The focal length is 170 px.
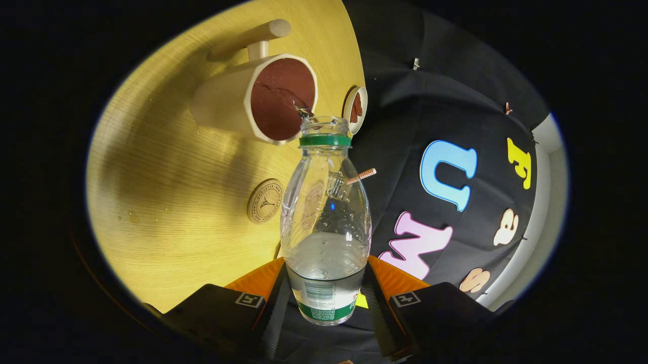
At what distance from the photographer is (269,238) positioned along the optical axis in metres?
0.320

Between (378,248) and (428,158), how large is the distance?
49.4 cm

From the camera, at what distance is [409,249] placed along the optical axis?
1.990 feet

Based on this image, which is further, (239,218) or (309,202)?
(239,218)

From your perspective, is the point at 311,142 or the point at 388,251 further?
the point at 388,251

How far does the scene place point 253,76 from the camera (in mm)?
71

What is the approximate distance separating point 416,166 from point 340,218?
0.656m

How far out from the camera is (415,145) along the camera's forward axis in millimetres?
631

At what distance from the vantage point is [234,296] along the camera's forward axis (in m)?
0.061

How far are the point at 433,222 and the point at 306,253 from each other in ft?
2.237

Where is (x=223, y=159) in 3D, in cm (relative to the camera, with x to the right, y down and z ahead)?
(-13.3, -4.2, 17.6)

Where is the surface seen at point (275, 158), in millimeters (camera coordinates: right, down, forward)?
(-95, -61, 278)

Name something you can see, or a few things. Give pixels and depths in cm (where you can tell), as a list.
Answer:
- cup [263, 96]
- bottle [325, 222]: 9.3 cm
- table [167, 162]
- rod-like handle [250, 38]

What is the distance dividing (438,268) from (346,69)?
0.972 meters

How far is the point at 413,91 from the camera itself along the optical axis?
2.077 ft

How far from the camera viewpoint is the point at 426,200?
23.78 inches

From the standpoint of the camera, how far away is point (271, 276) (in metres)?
0.099

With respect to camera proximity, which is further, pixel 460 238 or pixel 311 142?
pixel 460 238
